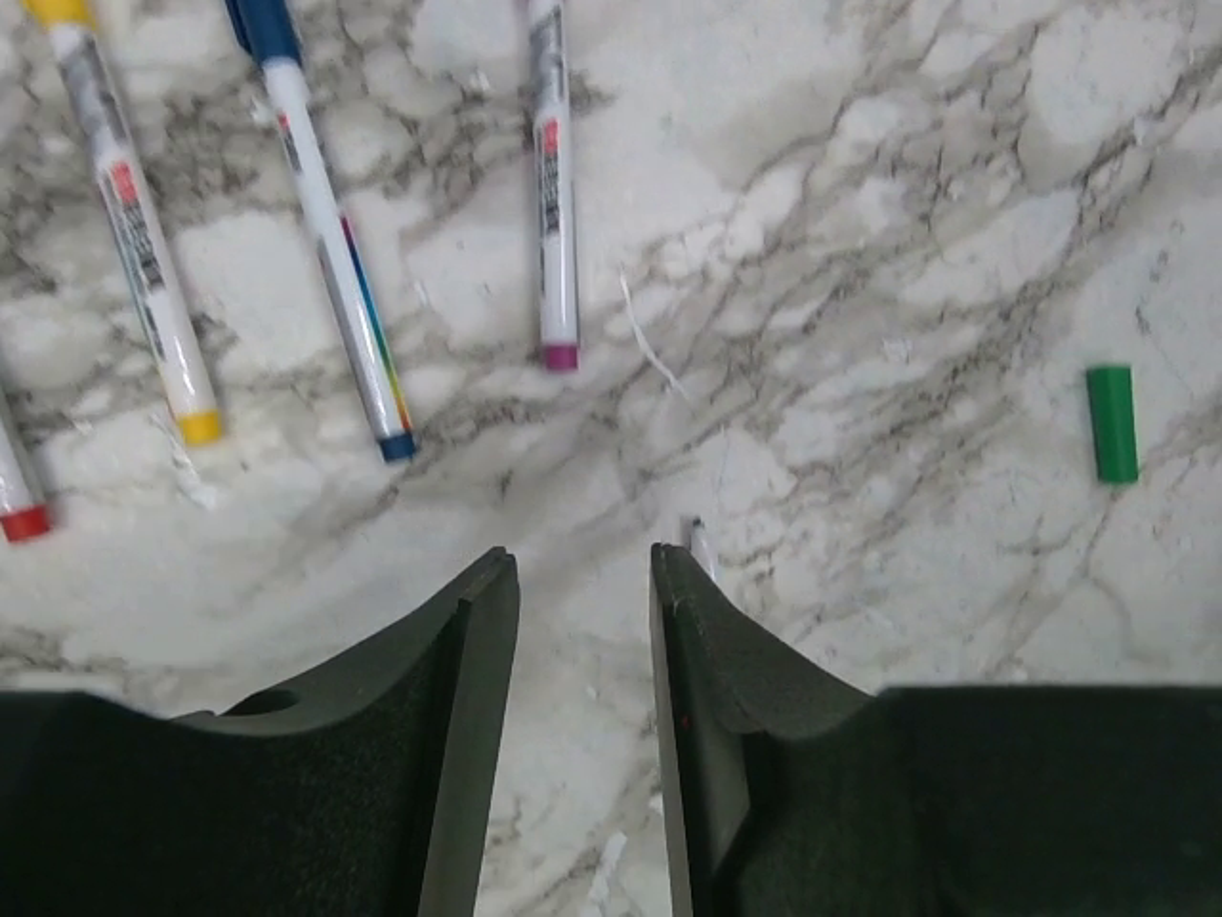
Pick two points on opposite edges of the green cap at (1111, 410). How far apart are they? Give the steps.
Real size ≈ 4.1 cm
Endpoints: (1108, 365), (1117, 483)
Size in pixels = √((1117 − 1108)² + (483 − 365)²) = 118 px
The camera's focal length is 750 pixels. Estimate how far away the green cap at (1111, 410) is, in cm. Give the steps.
Distance from the camera = focal length × real size ÷ size in pixels = 750 × 4.1 ÷ 118 = 26.1 cm
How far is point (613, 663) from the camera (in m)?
0.222
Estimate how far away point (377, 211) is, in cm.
19.8
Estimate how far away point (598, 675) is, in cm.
22.1
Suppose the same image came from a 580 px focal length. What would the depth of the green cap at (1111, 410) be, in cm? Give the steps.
Distance from the camera = focal length × real size ÷ size in pixels = 580 × 4.1 ÷ 118 = 20.2 cm
